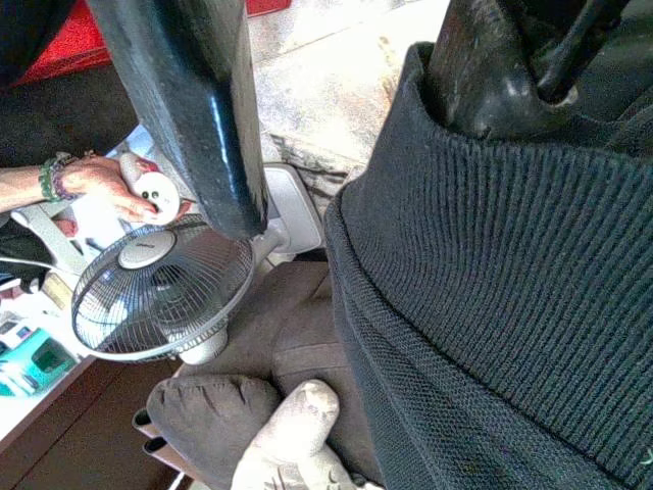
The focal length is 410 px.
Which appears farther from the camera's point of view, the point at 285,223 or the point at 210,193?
the point at 285,223

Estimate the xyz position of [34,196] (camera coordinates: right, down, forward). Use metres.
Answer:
(-0.421, -0.076, 0.588)

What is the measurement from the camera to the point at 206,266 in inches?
30.81

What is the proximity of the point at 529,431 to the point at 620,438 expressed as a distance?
0.013 m

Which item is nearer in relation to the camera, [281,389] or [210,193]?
[210,193]

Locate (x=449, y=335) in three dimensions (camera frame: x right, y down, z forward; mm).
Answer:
(24, 16, 79)

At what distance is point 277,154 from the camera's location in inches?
37.73

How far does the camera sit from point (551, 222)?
0.061 meters

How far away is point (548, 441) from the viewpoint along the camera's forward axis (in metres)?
0.068

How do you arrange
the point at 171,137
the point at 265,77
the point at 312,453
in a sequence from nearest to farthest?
the point at 171,137 < the point at 312,453 < the point at 265,77

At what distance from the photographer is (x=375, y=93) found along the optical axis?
0.779 metres

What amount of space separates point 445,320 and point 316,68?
0.810m

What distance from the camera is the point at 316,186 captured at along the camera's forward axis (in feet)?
3.156

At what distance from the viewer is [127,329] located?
28.43 inches

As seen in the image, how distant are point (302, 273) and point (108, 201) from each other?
0.481 meters

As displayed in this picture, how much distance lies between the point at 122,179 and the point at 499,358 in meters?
0.620

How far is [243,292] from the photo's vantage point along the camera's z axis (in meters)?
0.712

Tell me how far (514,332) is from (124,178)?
62.0cm

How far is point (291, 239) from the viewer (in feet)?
3.340

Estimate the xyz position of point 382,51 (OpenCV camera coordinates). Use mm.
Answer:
(99, -353, 730)

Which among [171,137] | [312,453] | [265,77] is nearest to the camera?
[171,137]

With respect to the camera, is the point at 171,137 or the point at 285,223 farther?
the point at 285,223
